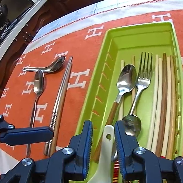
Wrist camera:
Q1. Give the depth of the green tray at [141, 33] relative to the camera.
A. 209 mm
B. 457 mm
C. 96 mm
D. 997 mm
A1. A

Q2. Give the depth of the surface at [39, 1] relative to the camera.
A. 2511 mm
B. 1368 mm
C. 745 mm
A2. C

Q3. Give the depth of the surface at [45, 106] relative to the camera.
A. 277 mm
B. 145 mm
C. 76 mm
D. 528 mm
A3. A

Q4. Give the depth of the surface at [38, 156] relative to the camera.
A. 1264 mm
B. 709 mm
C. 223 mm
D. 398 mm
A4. C

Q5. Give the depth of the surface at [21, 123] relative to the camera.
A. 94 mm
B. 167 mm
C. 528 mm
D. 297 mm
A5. D

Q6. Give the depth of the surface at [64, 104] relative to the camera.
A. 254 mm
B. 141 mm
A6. A

